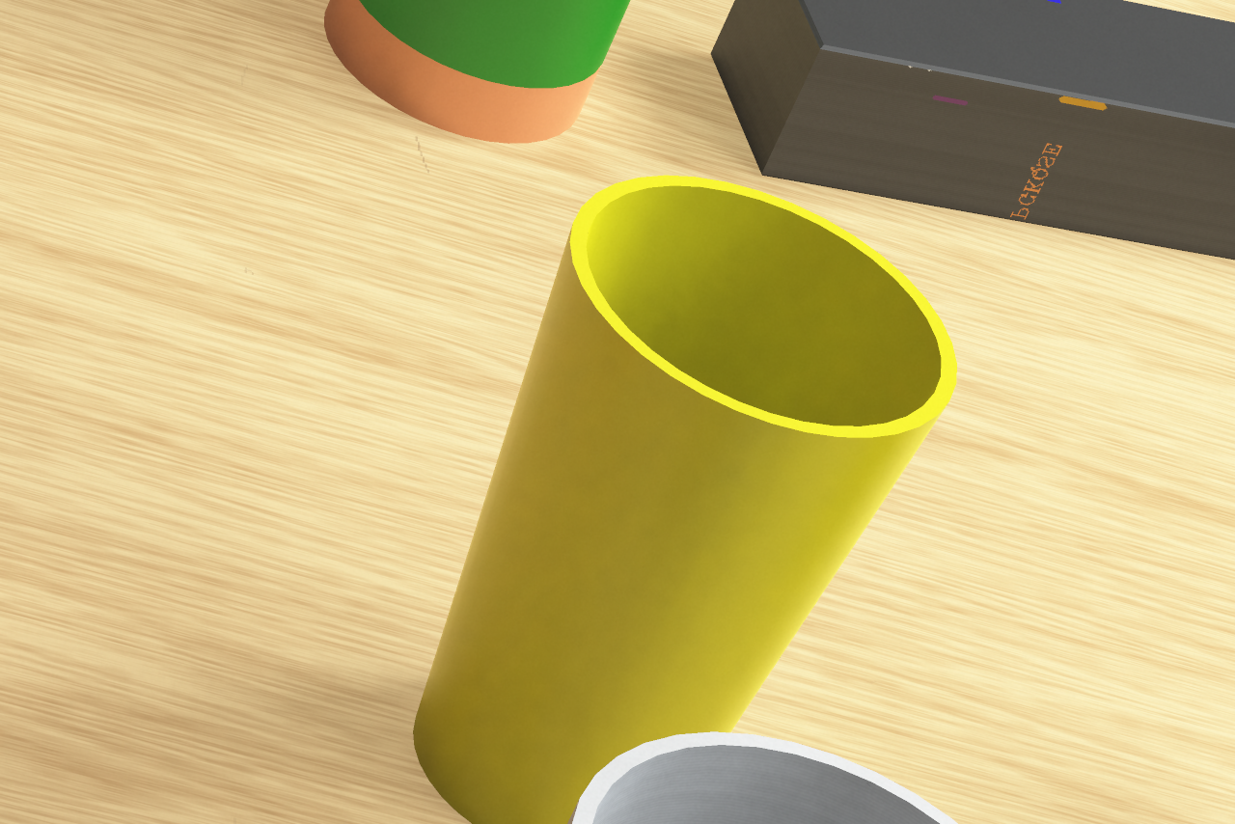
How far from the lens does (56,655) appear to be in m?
0.950

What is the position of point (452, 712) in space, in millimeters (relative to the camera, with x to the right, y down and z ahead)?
(-30, 54, 951)

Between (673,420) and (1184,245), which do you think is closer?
(673,420)

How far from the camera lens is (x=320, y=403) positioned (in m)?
1.043

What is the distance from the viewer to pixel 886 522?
1084 mm

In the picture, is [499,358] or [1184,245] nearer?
[499,358]

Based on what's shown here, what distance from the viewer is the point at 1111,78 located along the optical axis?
119.4 cm

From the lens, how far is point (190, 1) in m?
1.146

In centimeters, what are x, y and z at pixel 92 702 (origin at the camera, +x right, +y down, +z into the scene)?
(-9.4, 5.2, 94.3)

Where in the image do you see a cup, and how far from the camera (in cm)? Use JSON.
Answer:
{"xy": [672, 484], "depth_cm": 89.9}

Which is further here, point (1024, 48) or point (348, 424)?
point (1024, 48)

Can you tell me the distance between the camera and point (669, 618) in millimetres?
917

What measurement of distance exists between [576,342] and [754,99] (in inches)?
11.41

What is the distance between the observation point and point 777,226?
37.26 inches

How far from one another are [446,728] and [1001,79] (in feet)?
0.925

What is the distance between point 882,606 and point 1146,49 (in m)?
0.206

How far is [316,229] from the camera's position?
1093mm

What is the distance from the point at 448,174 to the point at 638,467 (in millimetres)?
240
